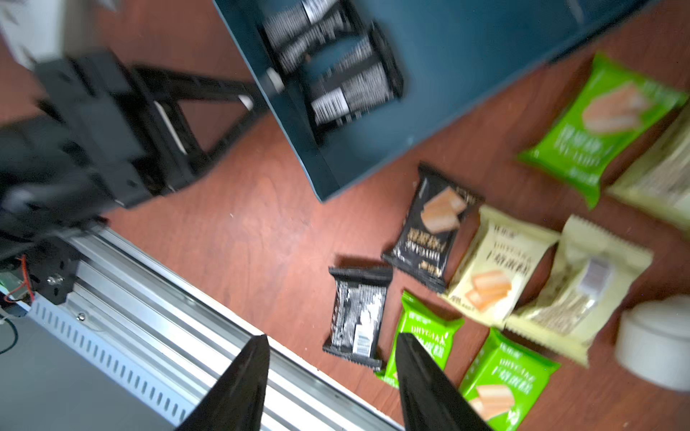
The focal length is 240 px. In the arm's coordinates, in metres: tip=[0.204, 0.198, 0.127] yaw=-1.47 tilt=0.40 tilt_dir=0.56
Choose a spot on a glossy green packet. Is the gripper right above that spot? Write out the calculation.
Glossy green packet: pixel (621, 102)
Going straight down, the gripper lands at: (363, 258)
Gap right in the image ~ 0.160 m
Gap up in the image ~ 0.108 m
Image right, in the arm's axes = (cos(yaw), sin(yaw)) = (cos(-1.47), sin(-1.47)) = (0.101, -0.995)
Image up, in the arm's axes = (-sin(yaw), cos(yaw)) = (0.995, 0.101)
Move = gap right * image right + gap up * image up = 0.160 * (0.101, -0.995) + 0.108 * (0.995, 0.101) = (0.124, -0.148) m
New position = tip + move = (0.204, 0.198) + (0.124, -0.148) = (0.328, 0.050) m
Length of the move = sqrt(0.124**2 + (-0.148)**2) = 0.193 m
Lined up (within 0.02 m)? 0.193 >= 0.02, so no
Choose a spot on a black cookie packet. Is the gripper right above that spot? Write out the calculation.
Black cookie packet: pixel (444, 202)
Going straight down, the gripper lands at: (363, 258)
Gap right in the image ~ 0.061 m
Gap up in the image ~ 0.048 m
Image right, in the arm's axes = (cos(yaw), sin(yaw)) = (cos(-1.47), sin(-1.47)) = (0.101, -0.995)
Image up, in the arm's axes = (-sin(yaw), cos(yaw)) = (0.995, 0.101)
Move = gap right * image right + gap up * image up = 0.061 * (0.101, -0.995) + 0.048 * (0.995, 0.101) = (0.054, -0.056) m
New position = tip + move = (0.204, 0.198) + (0.054, -0.056) = (0.258, 0.142) m
Length of the move = sqrt(0.054**2 + (-0.056)**2) = 0.078 m
Lined up (within 0.02 m)? 0.078 >= 0.02, so no
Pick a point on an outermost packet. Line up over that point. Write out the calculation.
Outermost packet: pixel (600, 264)
Going straight down, the gripper lands at: (363, 258)
Gap right in the image ~ 0.154 m
Gap up in the image ~ 0.014 m (measured parallel to the ground, though from here the point appears below the landing spot)
Image right, in the arm's axes = (cos(yaw), sin(yaw)) = (cos(-1.47), sin(-1.47)) = (0.101, -0.995)
Image up, in the arm's axes = (-sin(yaw), cos(yaw)) = (0.995, 0.101)
Move = gap right * image right + gap up * image up = 0.154 * (0.101, -0.995) + 0.014 * (0.995, 0.101) = (0.029, -0.152) m
New position = tip + move = (0.204, 0.198) + (0.029, -0.152) = (0.233, 0.046) m
Length of the move = sqrt(0.029**2 + (-0.152)**2) = 0.155 m
Already lined up (within 0.02 m)? 0.155 >= 0.02, so no
